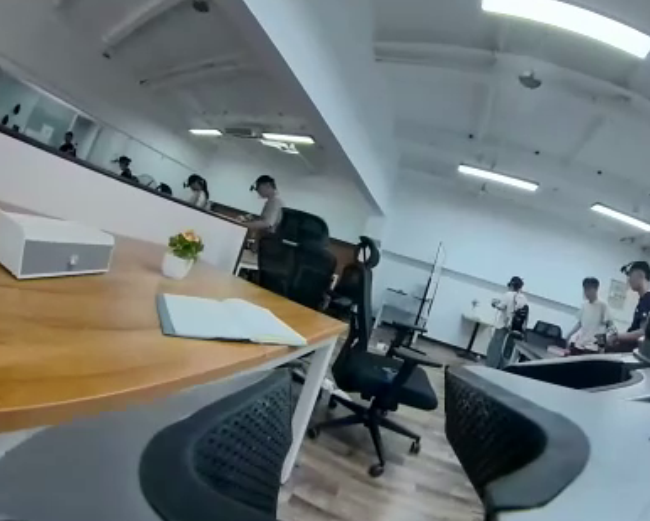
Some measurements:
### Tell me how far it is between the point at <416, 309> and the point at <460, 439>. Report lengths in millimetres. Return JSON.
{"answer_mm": 4700}

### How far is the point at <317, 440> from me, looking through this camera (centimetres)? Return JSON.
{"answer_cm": 131.2}

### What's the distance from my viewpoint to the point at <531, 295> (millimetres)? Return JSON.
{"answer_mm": 3787}

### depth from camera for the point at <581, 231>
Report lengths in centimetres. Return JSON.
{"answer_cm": 349.8}

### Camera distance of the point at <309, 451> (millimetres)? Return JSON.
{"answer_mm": 1210}

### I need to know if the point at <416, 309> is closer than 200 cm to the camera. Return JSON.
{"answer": false}

